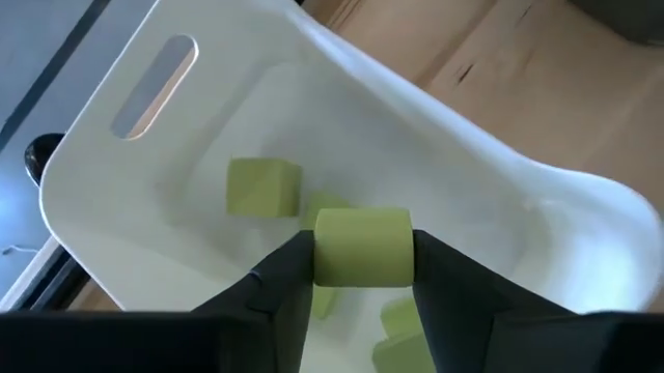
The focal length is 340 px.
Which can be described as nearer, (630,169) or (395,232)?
(395,232)

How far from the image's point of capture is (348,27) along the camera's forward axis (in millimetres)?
200

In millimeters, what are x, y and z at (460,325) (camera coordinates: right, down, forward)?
(27, 30, 73)

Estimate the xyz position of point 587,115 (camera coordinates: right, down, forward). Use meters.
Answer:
(0.127, -0.037, 0.167)

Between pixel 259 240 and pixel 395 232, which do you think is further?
pixel 259 240

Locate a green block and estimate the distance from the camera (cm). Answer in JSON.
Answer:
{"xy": [362, 246], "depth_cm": 9.4}

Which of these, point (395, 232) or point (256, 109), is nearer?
point (395, 232)

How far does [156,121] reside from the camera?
170 millimetres

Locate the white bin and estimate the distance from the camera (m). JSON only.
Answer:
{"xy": [436, 136], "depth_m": 0.171}

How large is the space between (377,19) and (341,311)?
0.554 feet

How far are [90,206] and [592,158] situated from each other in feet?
0.798

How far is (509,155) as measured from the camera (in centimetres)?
12.4

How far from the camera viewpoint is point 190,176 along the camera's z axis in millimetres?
210

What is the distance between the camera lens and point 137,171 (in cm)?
18.1

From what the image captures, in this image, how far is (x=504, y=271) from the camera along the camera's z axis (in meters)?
0.168

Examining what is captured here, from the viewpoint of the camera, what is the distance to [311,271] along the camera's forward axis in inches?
3.60

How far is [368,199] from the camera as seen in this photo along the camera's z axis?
185 mm

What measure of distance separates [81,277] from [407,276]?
231mm

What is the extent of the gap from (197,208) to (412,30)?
0.166 m
